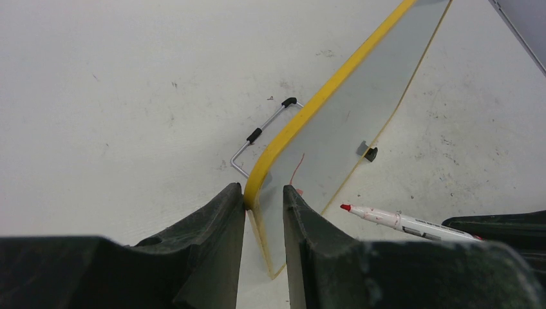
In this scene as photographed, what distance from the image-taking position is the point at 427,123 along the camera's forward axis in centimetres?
51.0

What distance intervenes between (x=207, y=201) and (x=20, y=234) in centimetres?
22.0

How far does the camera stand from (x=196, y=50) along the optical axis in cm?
46.9

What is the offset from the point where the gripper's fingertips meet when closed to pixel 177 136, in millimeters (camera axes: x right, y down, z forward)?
(-133, -48, 259)

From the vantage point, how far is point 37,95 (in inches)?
15.37

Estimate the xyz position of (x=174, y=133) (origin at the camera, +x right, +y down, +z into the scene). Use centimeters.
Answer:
(-14.3, -3.6, 40.9)

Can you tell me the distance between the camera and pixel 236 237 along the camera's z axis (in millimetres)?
119

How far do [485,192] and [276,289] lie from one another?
404 mm

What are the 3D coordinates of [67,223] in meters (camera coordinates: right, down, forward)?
(-0.253, 0.081, 0.341)

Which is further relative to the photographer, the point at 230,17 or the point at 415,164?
the point at 230,17

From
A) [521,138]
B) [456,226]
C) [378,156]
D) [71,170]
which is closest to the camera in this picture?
[456,226]

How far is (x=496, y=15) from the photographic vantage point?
2.230 ft

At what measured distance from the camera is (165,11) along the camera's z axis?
486mm

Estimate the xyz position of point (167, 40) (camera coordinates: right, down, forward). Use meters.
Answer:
(-0.175, -0.197, 0.466)

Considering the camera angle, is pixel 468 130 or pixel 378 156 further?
pixel 468 130

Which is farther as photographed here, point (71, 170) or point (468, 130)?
point (468, 130)

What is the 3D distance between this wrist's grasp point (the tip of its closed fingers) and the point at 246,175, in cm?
25.9

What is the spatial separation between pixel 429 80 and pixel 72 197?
63.8cm

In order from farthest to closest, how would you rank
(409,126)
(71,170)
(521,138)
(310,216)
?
(521,138)
(409,126)
(71,170)
(310,216)

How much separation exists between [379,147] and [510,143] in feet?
0.940

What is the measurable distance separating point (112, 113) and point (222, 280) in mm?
393

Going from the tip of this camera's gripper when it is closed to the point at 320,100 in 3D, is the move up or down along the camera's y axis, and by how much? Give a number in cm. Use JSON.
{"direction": "up", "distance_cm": 4.3}

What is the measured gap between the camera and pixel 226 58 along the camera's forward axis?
1.560 feet

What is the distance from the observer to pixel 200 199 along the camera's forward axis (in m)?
0.383

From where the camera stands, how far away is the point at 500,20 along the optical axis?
2.219ft

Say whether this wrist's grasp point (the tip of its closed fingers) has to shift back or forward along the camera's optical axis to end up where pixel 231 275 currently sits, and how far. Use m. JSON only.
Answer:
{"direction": "back", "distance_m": 0.041}
